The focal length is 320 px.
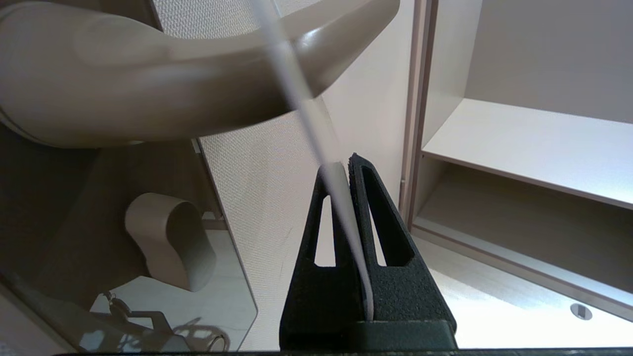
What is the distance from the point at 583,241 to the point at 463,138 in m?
0.548

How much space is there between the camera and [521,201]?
1.230 meters

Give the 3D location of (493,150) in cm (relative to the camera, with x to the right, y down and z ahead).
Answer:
(56.0, -9.8, 100.3)

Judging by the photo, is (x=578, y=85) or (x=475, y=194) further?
(x=475, y=194)

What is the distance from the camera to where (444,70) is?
98.3 cm

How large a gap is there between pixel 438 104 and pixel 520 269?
23.89 inches

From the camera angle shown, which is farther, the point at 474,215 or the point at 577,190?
the point at 474,215

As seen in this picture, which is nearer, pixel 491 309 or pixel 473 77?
pixel 491 309

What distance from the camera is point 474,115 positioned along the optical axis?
1164 millimetres

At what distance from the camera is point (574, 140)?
0.989 m

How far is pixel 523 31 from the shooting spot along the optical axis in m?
1.048

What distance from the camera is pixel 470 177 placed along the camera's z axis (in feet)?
4.393

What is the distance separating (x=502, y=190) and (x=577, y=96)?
40.7 cm

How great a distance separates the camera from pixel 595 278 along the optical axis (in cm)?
97.7

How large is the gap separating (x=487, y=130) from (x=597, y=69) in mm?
360

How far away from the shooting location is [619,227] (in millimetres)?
1115

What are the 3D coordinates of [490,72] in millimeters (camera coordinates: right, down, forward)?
(641, -399, 1166)

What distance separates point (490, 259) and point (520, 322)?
20.8 centimetres

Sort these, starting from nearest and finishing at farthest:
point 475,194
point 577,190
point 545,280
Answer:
point 577,190, point 545,280, point 475,194

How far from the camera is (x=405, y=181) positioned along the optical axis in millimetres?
1045

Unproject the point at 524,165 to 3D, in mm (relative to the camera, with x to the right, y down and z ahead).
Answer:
(615, -48, 936)

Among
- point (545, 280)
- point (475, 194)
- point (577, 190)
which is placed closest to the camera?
point (577, 190)

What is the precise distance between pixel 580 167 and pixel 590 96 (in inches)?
12.31
